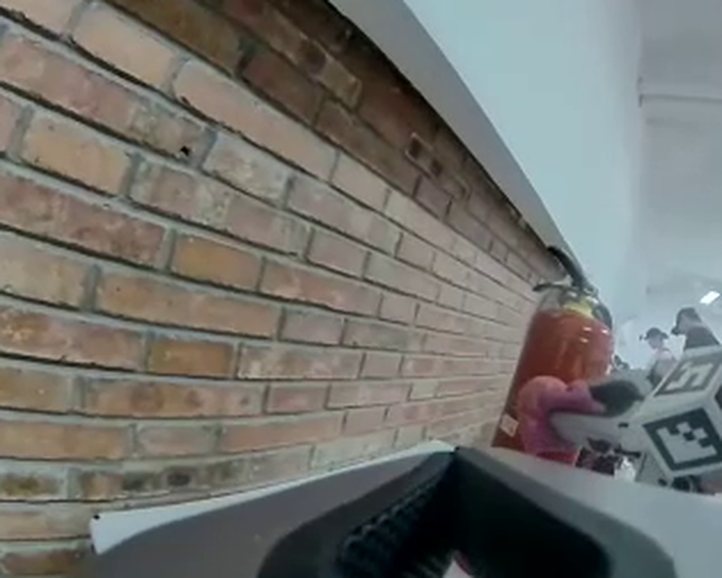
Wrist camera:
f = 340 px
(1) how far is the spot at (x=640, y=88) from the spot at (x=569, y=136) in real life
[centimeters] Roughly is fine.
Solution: Around 172 centimeters, point to point.
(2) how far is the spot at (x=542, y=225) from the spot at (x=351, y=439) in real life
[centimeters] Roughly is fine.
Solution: Around 77 centimeters, point to point.
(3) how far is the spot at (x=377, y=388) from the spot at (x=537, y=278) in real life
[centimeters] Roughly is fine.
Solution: Around 89 centimeters, point to point.
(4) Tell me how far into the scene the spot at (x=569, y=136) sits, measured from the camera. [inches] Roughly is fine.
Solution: That's 31 inches.
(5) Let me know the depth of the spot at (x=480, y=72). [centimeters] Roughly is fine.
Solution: 45 centimeters from the camera.
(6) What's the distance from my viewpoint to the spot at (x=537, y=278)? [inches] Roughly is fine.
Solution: About 49 inches.
